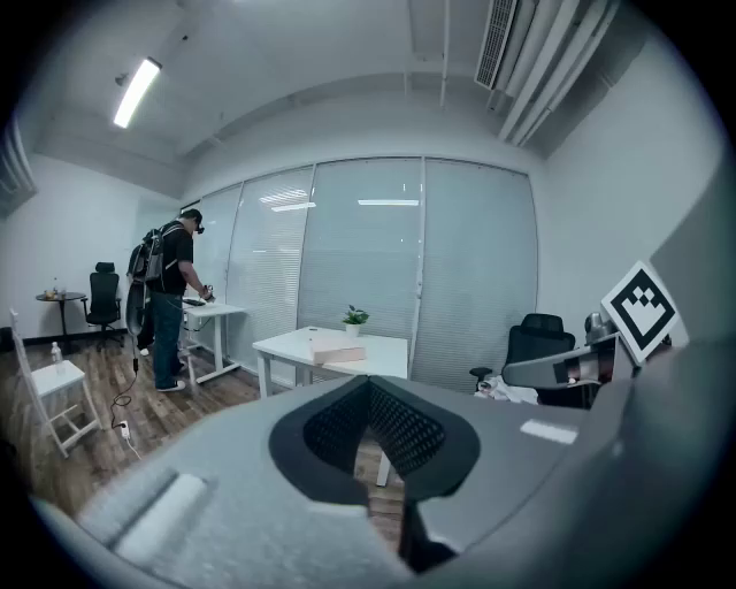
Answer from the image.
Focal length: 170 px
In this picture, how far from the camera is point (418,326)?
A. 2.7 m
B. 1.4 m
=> B.
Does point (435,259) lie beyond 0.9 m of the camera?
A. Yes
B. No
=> A.
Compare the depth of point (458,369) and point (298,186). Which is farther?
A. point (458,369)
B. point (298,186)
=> B.
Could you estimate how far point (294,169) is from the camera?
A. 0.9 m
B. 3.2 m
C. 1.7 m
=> C.
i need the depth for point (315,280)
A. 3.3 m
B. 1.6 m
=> B.
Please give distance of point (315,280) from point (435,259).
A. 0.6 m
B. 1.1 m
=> B.
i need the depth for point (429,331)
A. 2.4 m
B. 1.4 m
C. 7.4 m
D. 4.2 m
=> B.
